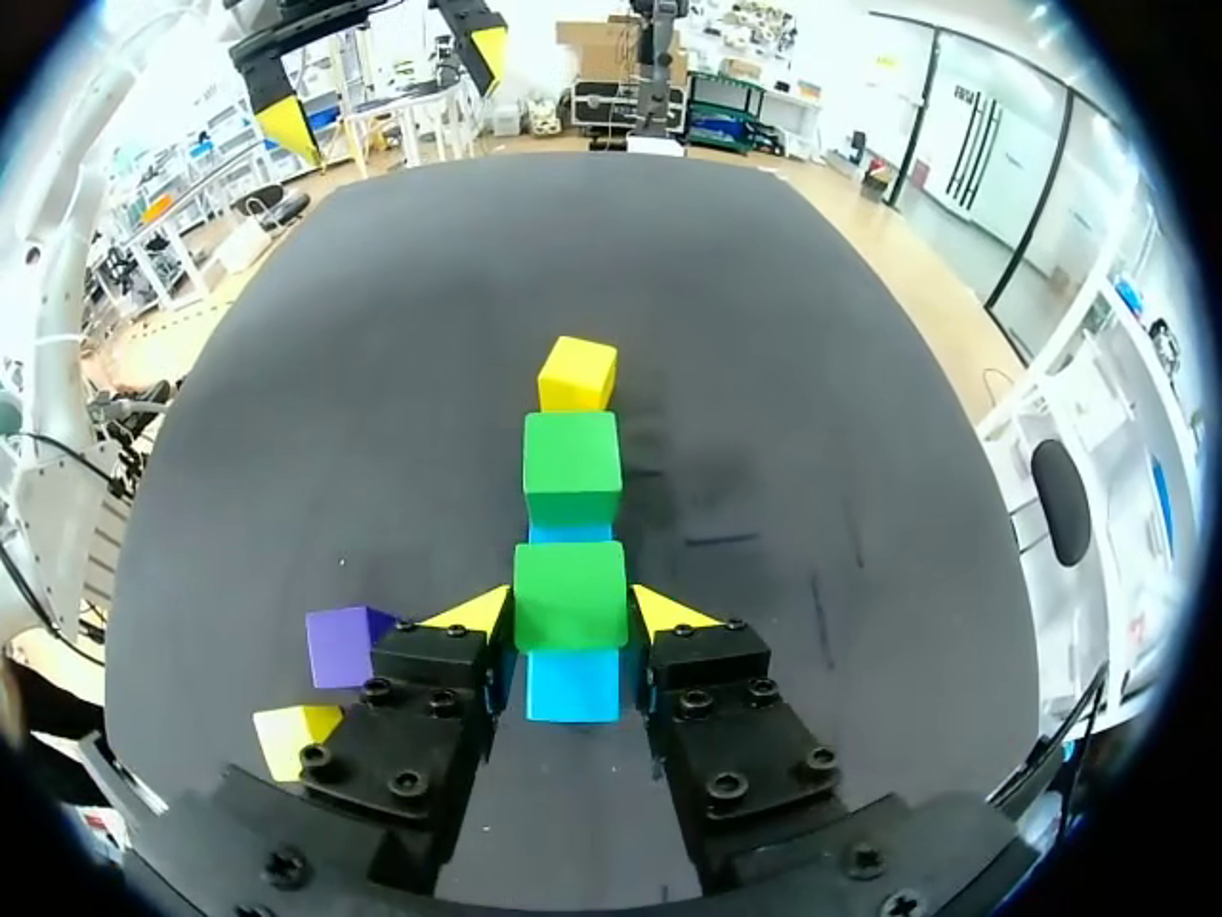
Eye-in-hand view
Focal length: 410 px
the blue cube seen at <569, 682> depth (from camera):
114 mm
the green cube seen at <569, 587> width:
28 mm
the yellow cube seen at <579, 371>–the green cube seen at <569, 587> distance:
112 mm
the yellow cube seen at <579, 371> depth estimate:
184 mm
